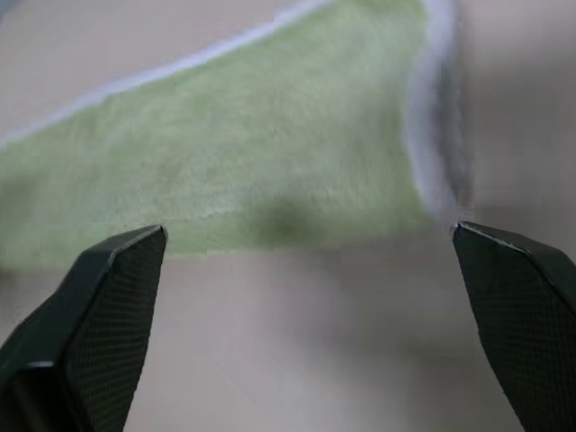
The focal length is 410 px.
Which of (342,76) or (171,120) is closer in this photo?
(342,76)

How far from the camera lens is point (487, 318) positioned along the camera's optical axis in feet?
0.28

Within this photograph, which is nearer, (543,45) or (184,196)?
(543,45)

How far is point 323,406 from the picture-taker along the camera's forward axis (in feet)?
0.39

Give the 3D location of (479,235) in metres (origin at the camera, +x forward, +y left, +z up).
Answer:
(0.089, -0.040, -0.004)

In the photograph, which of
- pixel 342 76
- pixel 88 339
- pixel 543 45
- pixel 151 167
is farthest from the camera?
pixel 151 167

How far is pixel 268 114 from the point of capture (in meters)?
0.17

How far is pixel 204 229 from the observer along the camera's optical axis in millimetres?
173

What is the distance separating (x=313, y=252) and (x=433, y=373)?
53 mm

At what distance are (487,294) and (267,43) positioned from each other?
5.81 inches

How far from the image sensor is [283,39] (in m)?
0.18

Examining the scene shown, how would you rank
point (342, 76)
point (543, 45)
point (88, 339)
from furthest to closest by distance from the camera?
point (342, 76), point (543, 45), point (88, 339)

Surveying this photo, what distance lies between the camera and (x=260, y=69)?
7.20 inches

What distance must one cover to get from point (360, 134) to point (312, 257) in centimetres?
4.4

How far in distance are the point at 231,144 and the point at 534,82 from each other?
11.2cm

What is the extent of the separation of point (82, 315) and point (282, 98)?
12.8cm

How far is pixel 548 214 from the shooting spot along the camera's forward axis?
4.03 inches

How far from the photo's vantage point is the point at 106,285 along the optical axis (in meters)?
0.07

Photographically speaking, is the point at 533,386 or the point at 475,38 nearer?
the point at 533,386

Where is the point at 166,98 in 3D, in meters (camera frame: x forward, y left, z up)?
(0.224, 0.067, 0.065)

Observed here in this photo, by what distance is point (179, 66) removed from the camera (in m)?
0.23

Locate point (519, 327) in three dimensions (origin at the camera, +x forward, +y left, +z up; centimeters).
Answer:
(7.6, -4.1, -2.0)

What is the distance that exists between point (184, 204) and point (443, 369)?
0.416 ft
